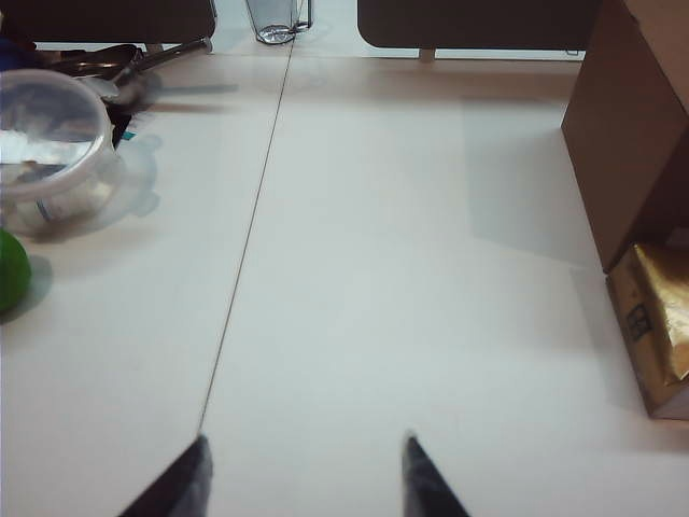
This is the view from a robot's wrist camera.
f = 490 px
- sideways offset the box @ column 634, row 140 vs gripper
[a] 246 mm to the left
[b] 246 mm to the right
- [b] 246 mm to the right
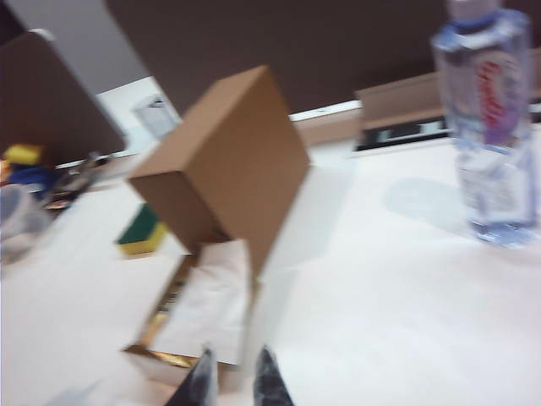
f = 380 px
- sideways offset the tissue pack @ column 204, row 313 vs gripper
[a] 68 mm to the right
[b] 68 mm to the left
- [b] 68 mm to the left
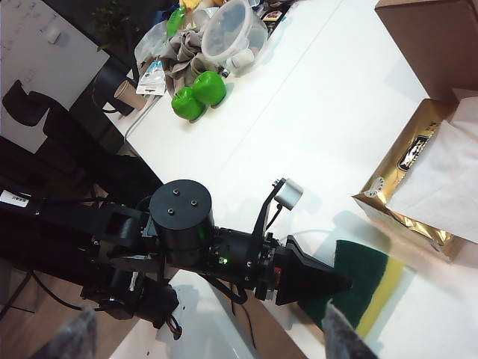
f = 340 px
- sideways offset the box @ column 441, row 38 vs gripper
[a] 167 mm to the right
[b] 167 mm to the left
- [a] 167 mm to the right
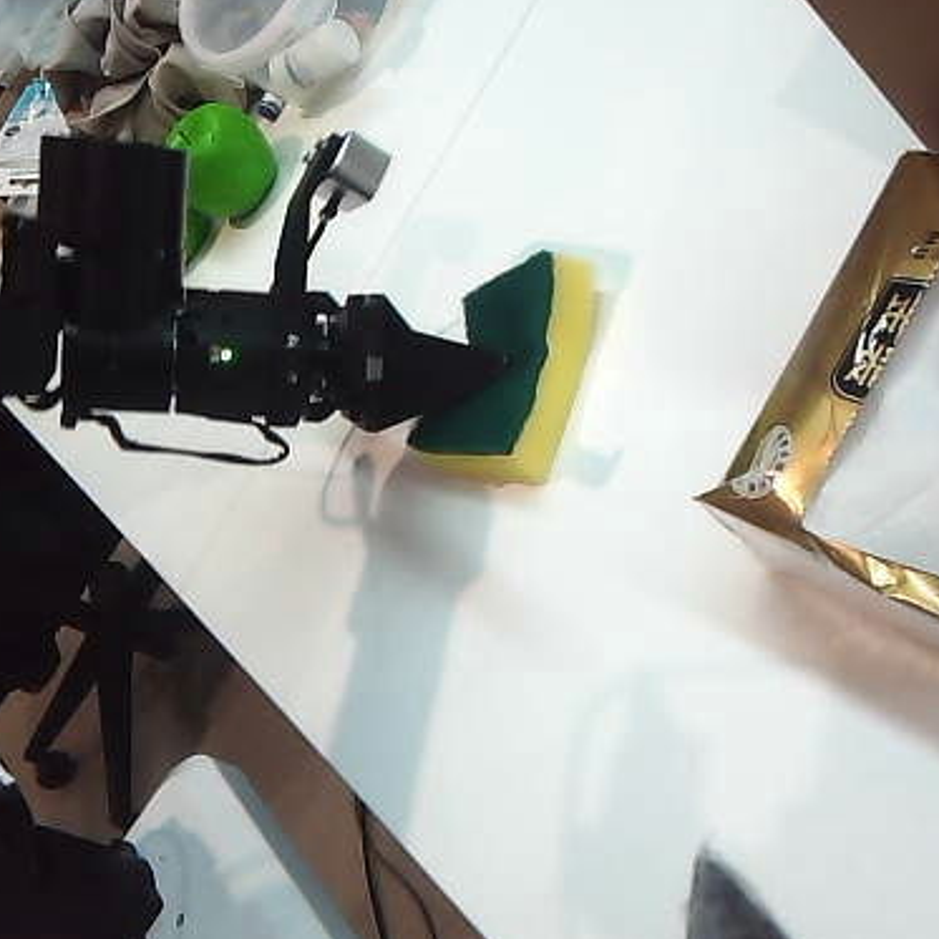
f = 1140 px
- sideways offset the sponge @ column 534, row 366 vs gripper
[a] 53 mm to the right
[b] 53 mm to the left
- [a] 53 mm to the right
